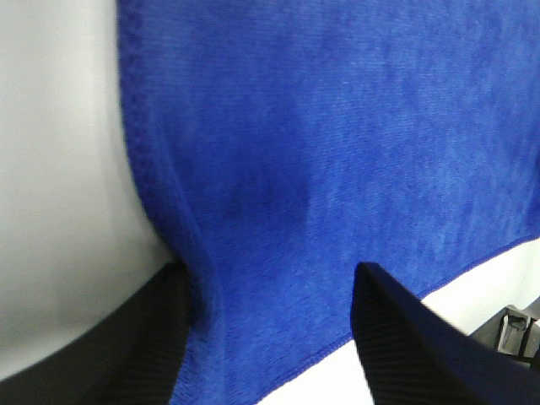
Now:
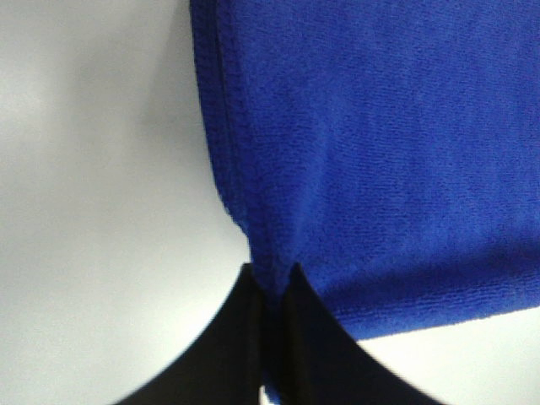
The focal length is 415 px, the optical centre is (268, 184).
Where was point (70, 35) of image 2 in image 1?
out of view
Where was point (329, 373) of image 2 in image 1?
on the gripper
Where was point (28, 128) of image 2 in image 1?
out of view
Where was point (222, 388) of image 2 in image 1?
on the gripper
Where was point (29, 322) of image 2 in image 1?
out of view
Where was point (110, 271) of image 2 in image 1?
out of view
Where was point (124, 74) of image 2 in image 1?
out of view
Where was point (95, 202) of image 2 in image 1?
out of view
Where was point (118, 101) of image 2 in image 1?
out of view
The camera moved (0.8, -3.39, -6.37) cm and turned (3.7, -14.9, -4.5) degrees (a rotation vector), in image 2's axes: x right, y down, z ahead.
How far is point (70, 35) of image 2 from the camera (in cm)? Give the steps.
In image 1: out of view, so can't triangulate
Estimated depth: about 12.0 cm
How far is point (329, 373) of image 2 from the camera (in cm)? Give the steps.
In image 1: it moves with the camera, so can't triangulate
Estimated depth: about 6.7 cm
